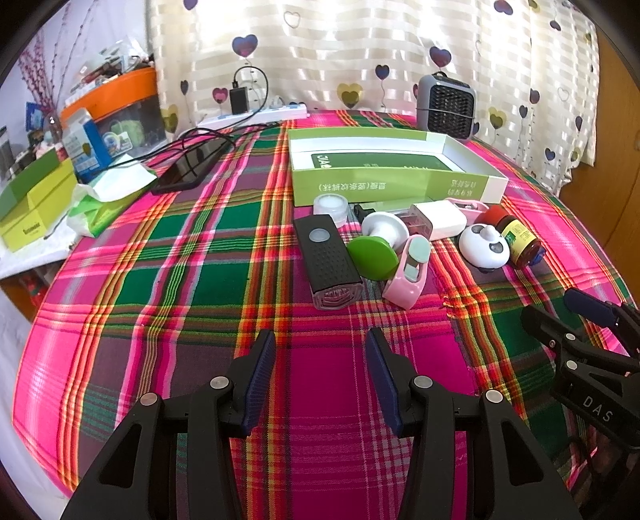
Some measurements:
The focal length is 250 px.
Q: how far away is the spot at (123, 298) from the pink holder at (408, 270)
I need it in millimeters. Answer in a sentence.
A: The pink holder at (408, 270) and the spot at (123, 298) sit about 202 millimeters from each other.
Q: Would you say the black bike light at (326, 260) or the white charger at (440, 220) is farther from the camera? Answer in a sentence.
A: Of the black bike light at (326, 260) and the white charger at (440, 220), the one with the larger depth is the white charger.
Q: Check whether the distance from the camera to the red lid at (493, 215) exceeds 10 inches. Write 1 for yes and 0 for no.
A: 0
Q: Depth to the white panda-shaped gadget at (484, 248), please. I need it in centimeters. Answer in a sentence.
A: Measured from the camera, the white panda-shaped gadget at (484, 248) is 15.2 centimeters away.
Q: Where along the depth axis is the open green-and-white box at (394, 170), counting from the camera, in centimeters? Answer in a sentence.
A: The open green-and-white box at (394, 170) sits 19.1 centimeters from the camera.
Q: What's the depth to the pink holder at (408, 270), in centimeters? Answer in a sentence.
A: From where the picture was taken, the pink holder at (408, 270) is about 13.4 centimeters away.
